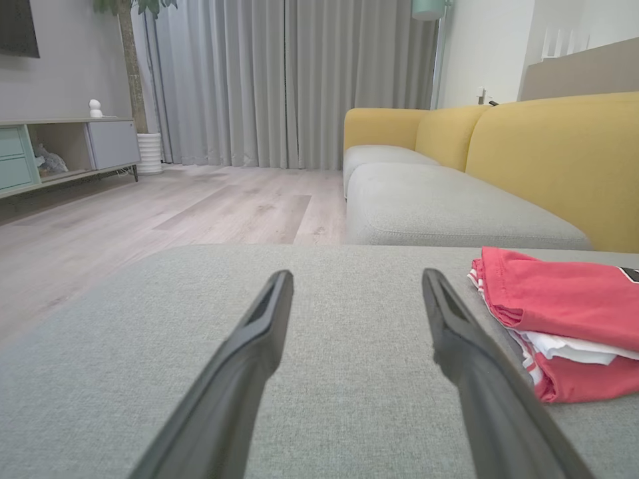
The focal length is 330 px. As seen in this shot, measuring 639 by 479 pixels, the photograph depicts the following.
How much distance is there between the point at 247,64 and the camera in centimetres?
354.7

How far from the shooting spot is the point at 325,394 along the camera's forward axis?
22.3cm

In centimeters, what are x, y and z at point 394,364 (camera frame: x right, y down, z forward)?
(5.8, 9.8, 24.4)

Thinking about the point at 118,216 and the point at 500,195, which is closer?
the point at 500,195

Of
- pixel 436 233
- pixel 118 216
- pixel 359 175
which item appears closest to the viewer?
pixel 436 233

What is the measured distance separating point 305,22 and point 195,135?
1680 millimetres

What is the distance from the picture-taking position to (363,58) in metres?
3.442

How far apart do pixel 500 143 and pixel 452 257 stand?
1081 millimetres

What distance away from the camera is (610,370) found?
20.8 centimetres

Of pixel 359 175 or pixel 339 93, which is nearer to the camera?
pixel 359 175

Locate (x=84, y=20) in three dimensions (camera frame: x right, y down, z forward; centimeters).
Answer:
(-181.9, -170.2, 267.9)

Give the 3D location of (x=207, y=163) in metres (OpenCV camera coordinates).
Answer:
(-1.269, -0.863, 3.897)

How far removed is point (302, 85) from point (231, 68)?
75.1cm

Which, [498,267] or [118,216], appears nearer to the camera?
[498,267]

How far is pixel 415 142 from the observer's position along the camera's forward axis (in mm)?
2779

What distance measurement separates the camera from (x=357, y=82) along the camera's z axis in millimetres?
3518

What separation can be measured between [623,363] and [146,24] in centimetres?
445.2

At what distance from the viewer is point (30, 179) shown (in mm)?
1893

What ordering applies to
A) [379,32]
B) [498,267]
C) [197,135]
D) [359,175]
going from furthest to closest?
[197,135], [379,32], [359,175], [498,267]

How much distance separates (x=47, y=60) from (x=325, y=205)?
7.040 feet

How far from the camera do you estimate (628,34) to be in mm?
1272

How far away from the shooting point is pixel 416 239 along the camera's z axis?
0.687 m

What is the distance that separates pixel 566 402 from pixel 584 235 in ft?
2.249
